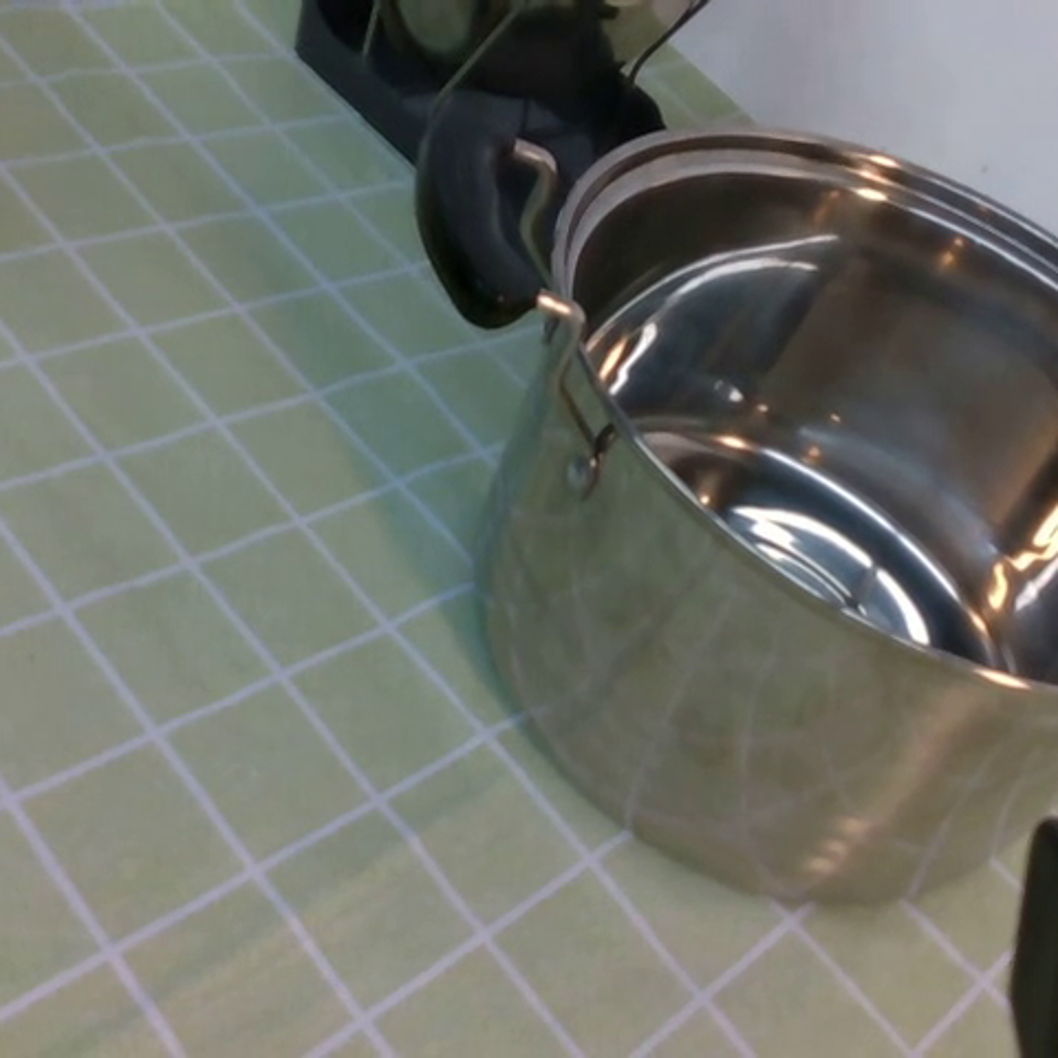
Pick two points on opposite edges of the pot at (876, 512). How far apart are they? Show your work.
Actual size ≈ 24.1 cm
Opposite edges: (824, 140), (940, 880)
Size in pixels = sqrt((940 - 824)^2 + (880 - 140)^2) = 749 px
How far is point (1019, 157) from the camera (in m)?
0.66
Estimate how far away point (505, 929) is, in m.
0.37
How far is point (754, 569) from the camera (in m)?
0.31
